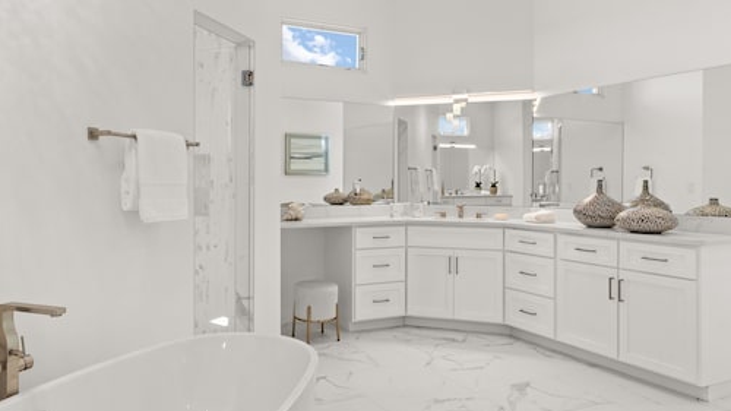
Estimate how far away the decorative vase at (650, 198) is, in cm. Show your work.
Opposite edges: (627, 205), (672, 211)
Physical size: about 29.1 cm
Size in pixels = sqrt((672 - 627)^2 + (211 - 205)^2) = 45 px
Focal length: about 580 px
Depth = focal length * physical size / size in pixels = 580 * 29.1 / 45 = 375.1 cm
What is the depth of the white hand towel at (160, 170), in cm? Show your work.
Opposite edges: (154, 130), (154, 222)
Physical size: about 38.0 cm
Size in pixels = 222 - 130 = 92 px
Depth = focal length * physical size / size in pixels = 580 * 38.0 / 92 = 239.6 cm
